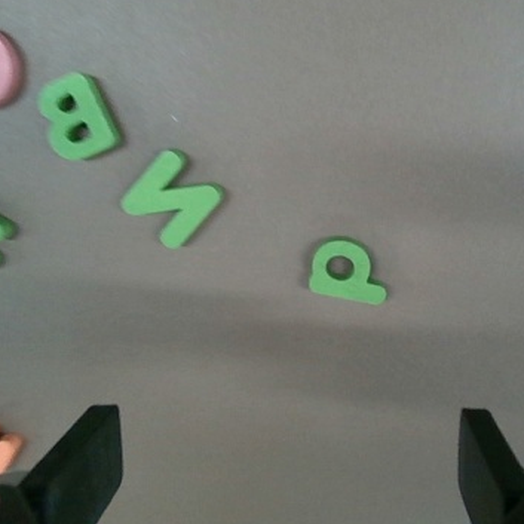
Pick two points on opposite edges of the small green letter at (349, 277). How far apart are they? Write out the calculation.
Real size ≈ 2.4 cm
Endpoints: (346, 297), (356, 242)
Size in the image = √((356 − 346)² + (297 − 242)²) = 56 px
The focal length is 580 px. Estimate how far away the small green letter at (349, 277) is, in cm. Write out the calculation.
Distance from the camera = focal length × real size ÷ size in the image = 580 × 2.4 ÷ 56 = 24.9 cm
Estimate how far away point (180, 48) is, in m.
0.23
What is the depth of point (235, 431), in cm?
26.1
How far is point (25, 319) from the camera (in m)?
0.25
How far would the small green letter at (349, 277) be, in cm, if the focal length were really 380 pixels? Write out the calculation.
Distance from the camera = focal length × real size ÷ size in the image = 380 × 2.4 ÷ 56 = 16.3 cm
